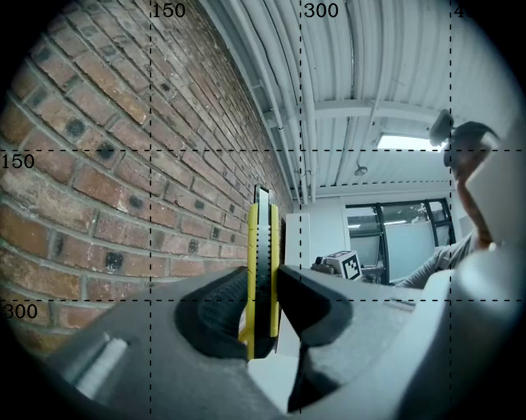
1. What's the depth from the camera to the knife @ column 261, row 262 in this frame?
103 millimeters
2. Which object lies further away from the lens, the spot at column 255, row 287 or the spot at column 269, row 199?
the spot at column 269, row 199
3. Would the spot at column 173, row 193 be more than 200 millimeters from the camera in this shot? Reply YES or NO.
YES
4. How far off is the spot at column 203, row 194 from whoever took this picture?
365 millimeters
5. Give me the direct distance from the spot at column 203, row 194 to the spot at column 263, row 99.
1316 millimeters
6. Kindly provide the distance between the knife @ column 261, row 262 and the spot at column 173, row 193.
288 millimeters
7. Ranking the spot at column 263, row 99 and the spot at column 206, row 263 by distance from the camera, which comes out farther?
the spot at column 263, row 99
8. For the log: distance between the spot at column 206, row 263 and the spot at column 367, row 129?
2098 millimeters
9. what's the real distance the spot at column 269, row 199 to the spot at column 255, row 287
82 millimeters
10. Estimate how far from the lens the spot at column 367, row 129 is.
1154 millimeters
